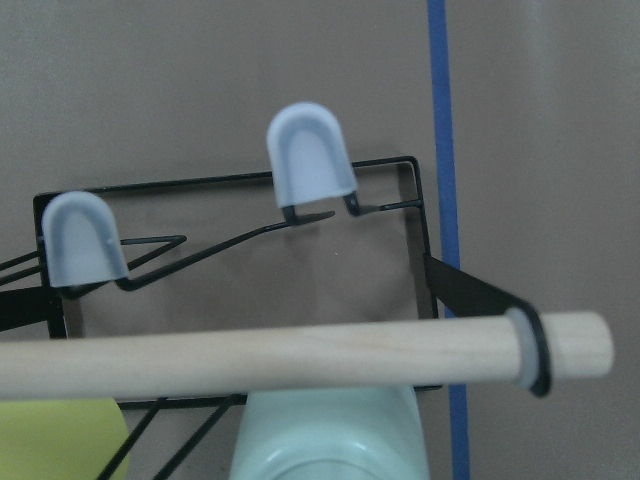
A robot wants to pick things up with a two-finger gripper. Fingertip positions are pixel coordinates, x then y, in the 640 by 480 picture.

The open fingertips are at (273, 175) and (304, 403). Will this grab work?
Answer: No

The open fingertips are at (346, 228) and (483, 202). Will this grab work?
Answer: No

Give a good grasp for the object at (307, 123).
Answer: [[253, 187], [385, 158]]

